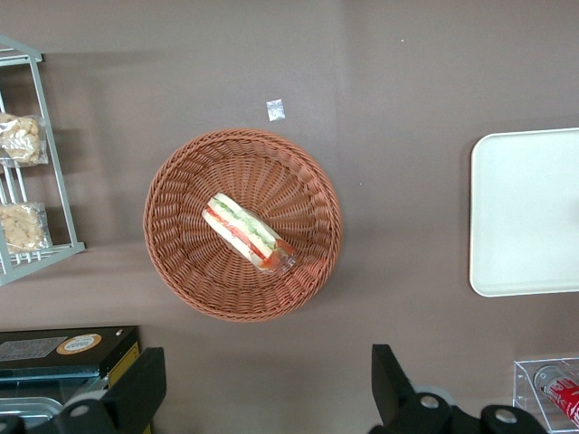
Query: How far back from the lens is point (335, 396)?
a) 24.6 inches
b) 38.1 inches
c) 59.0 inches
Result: a) 24.6 inches
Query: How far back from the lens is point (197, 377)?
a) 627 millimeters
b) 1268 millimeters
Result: a) 627 millimeters
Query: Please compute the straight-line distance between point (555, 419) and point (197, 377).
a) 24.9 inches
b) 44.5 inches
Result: a) 24.9 inches
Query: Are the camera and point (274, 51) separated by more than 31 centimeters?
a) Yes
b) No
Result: a) Yes
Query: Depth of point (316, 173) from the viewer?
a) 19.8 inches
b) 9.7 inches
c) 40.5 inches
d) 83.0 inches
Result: a) 19.8 inches
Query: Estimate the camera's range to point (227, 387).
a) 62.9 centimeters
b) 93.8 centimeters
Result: a) 62.9 centimeters
